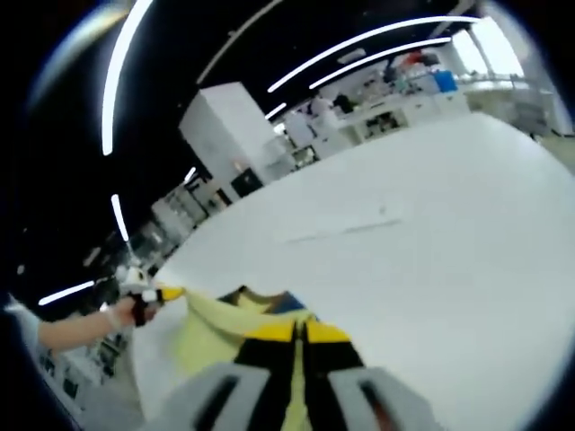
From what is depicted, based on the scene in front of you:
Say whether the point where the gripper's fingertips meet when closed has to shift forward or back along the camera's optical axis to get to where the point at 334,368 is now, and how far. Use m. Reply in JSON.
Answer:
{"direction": "back", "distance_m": 0.070}

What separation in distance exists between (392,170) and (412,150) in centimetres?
12.9

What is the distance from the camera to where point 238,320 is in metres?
0.228

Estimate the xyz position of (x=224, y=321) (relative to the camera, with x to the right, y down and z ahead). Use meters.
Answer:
(-0.107, 0.132, 0.242)

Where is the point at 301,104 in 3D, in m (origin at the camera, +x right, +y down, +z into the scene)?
(0.185, -4.532, 5.602)

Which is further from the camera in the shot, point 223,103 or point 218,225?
point 223,103

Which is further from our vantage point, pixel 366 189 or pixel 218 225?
pixel 218 225

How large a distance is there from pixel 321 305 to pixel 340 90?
22.457 feet

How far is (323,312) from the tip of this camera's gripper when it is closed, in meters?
0.104

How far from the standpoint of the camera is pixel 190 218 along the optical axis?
5815 millimetres

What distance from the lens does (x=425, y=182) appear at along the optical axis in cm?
29.3

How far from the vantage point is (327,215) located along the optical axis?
0.410m

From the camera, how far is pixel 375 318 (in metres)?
0.172

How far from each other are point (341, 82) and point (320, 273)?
270.73 inches

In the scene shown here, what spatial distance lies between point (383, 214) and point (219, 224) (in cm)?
105.2

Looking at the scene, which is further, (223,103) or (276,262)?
(223,103)

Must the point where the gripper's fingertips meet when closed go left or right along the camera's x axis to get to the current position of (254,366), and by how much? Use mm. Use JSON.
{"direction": "left", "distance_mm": 27}

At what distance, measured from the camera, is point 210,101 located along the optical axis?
86.50 inches

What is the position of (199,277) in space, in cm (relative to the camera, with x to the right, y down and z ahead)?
(-33.3, 15.9, 57.2)

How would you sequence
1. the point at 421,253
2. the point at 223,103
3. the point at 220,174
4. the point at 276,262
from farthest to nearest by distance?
1. the point at 220,174
2. the point at 223,103
3. the point at 276,262
4. the point at 421,253

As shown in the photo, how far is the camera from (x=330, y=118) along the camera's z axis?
1.969 m

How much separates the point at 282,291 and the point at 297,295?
36 millimetres

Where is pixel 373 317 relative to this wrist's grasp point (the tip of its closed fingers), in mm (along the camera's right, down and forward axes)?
(71, 36, 46)

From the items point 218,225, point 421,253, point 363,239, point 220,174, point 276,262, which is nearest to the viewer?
point 421,253

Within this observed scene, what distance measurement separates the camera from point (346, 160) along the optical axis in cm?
69.2

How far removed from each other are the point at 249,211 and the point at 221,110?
249.5cm

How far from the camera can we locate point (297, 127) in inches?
83.84
